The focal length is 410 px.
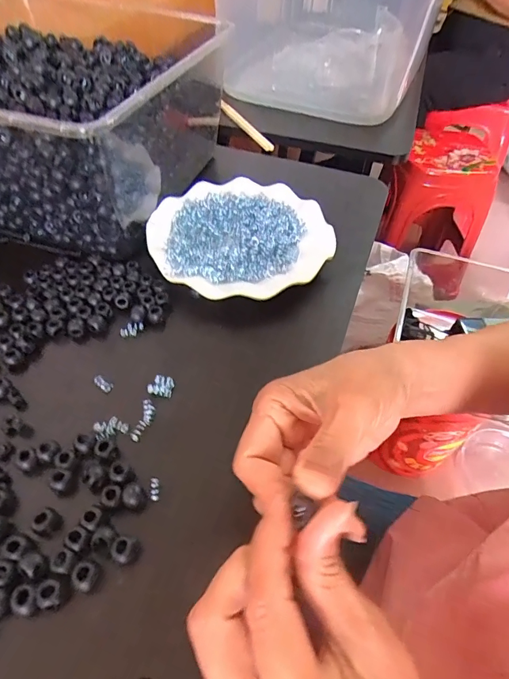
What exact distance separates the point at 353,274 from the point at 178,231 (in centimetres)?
18.6

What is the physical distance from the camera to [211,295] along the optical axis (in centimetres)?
37.1

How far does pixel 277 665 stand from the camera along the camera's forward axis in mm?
141

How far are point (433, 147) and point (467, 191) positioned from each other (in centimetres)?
17.3

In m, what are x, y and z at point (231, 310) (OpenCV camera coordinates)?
(-0.021, -0.026, 0.371)

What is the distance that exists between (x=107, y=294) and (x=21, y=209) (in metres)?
0.14

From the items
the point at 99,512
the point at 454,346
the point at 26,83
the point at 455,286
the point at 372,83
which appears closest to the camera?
the point at 99,512

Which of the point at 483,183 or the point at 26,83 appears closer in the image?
the point at 26,83

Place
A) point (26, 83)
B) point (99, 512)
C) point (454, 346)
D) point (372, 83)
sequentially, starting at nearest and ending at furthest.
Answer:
point (99, 512), point (454, 346), point (26, 83), point (372, 83)

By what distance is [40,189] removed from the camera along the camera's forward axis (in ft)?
1.22

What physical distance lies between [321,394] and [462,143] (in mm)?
1280

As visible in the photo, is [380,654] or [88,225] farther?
[88,225]

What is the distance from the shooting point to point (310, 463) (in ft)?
0.62

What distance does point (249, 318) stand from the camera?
0.37 m

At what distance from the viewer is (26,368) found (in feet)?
1.14

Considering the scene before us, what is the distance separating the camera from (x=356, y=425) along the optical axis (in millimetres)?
201

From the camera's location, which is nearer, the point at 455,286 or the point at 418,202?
the point at 418,202

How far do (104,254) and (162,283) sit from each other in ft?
0.24

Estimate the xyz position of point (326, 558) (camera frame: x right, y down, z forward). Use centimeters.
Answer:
(3.0, 9.0, 16.8)

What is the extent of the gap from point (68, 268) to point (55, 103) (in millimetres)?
144

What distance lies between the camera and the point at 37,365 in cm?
35.0

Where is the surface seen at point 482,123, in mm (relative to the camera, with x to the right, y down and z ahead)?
(805, -765, 1447)

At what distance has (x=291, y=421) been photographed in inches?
8.84
